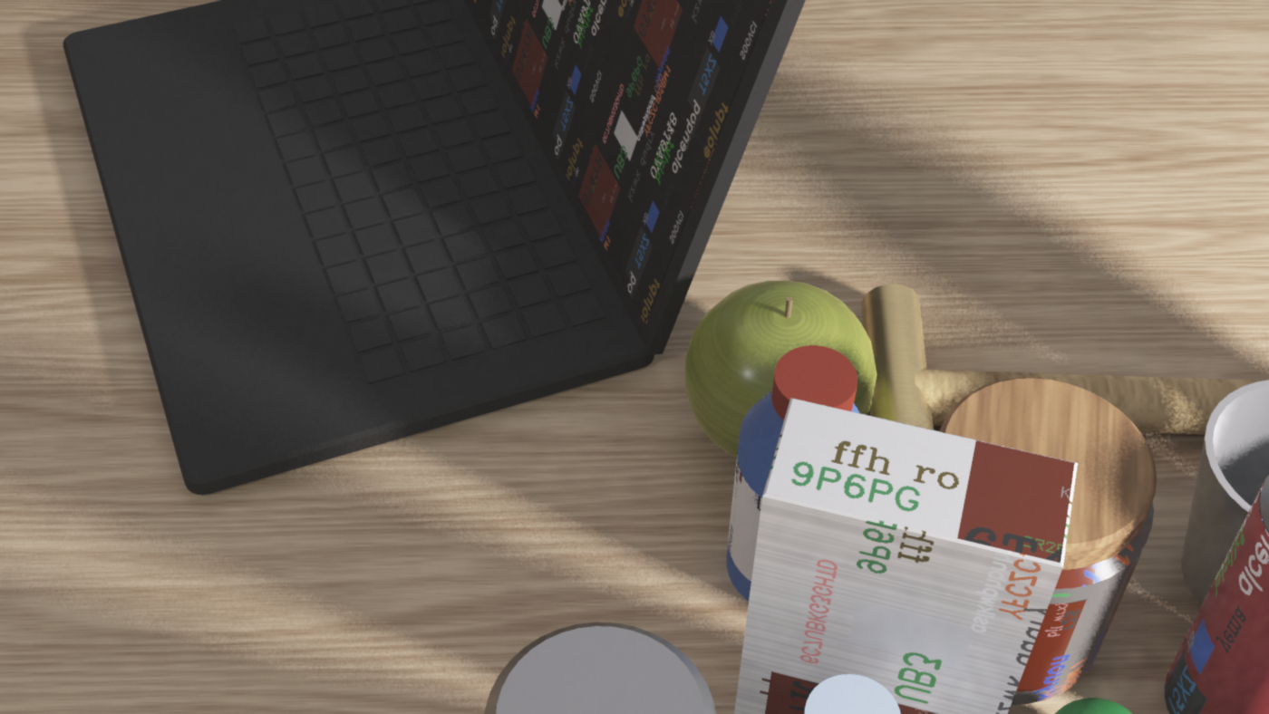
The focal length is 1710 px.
The laptop @ (x=409, y=203) — depth? Reply in plain English.
It's roughly 82.3 centimetres from the lens.
The spot at (x=740, y=137) — depth? Reply in plain English.
It's roughly 68.5 centimetres from the lens.
The spot at (x=753, y=156) — depth? Reply in plain English.
It's roughly 86.8 centimetres from the lens.
The spot at (x=517, y=701) — depth? Reply in plain English.
It's roughly 54.1 centimetres from the lens.
The spot at (x=878, y=323) — depth? Reply in plain English.
It's roughly 76.4 centimetres from the lens.
